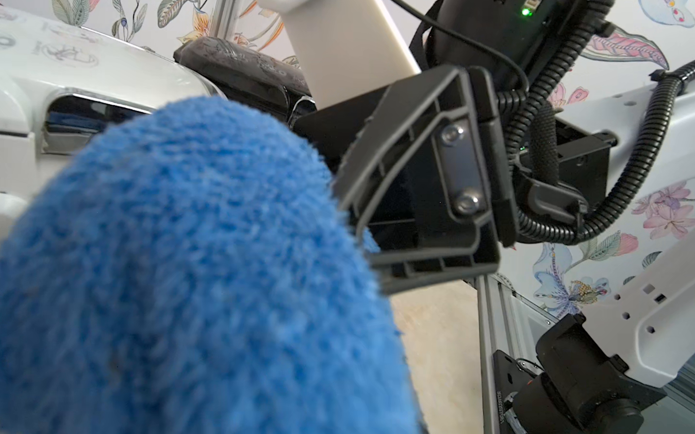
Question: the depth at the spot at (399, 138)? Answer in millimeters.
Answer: 85 millimeters

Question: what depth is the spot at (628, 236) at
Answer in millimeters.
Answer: 650 millimeters

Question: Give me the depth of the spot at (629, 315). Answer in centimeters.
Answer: 35.5 centimeters

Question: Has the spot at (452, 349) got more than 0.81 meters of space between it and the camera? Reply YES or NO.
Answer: NO

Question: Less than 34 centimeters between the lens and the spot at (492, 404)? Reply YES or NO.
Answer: NO

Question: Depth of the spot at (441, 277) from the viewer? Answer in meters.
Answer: 0.100 meters

